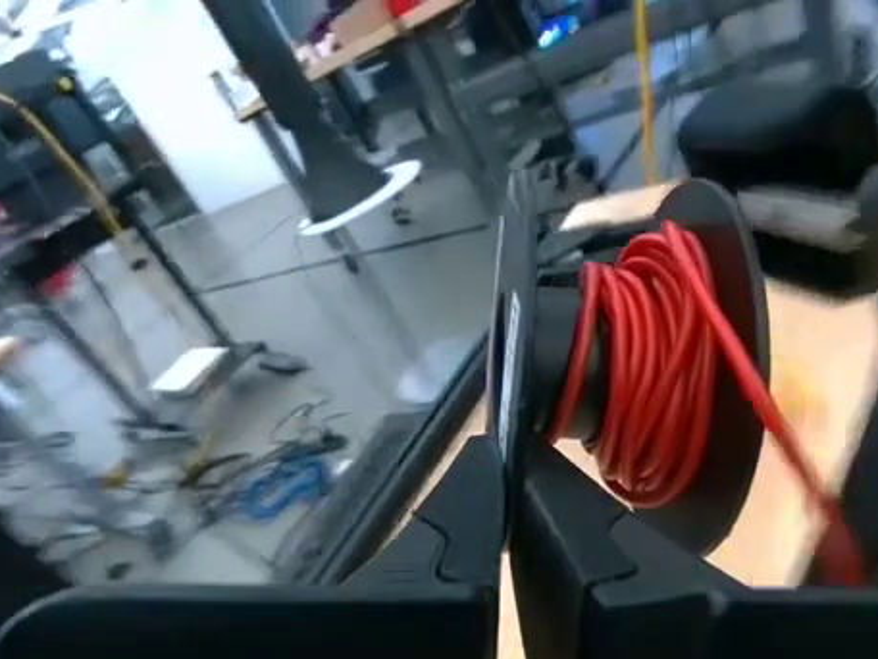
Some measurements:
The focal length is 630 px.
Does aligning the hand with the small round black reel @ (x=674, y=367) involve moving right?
yes
